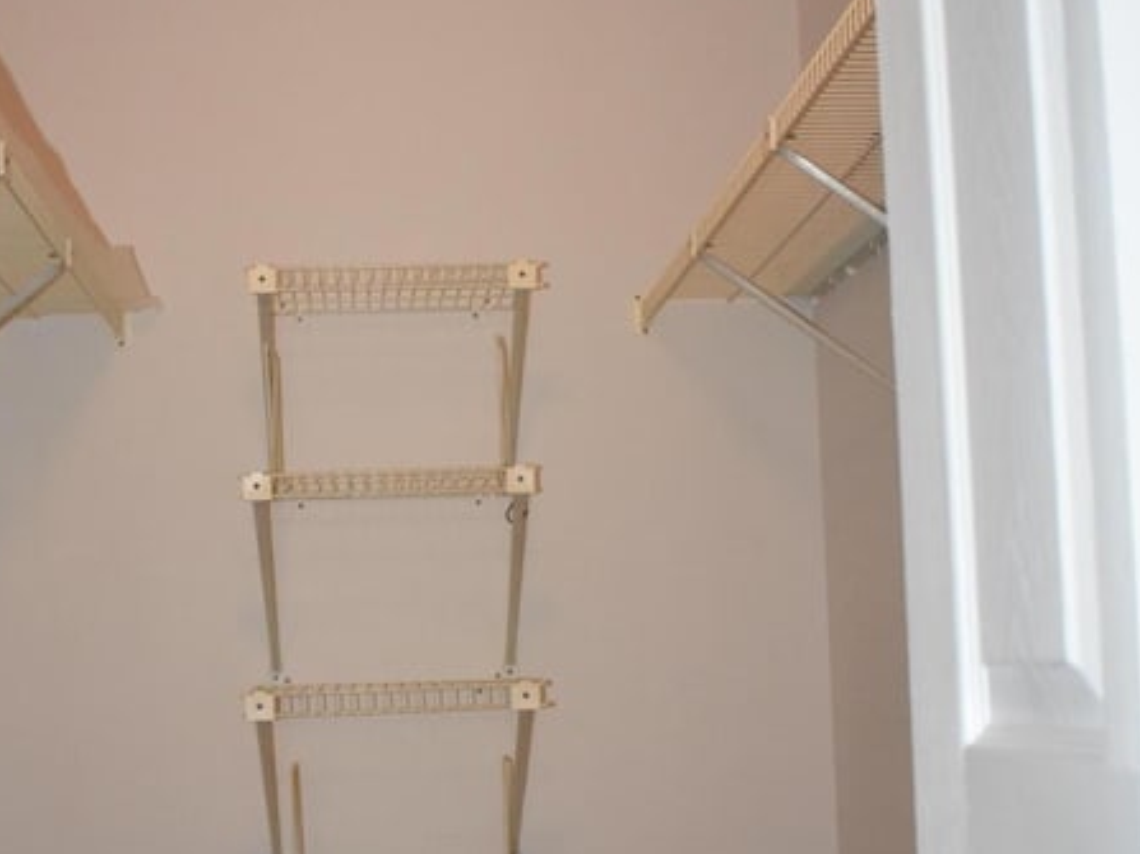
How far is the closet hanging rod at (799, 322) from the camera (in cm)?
289.3
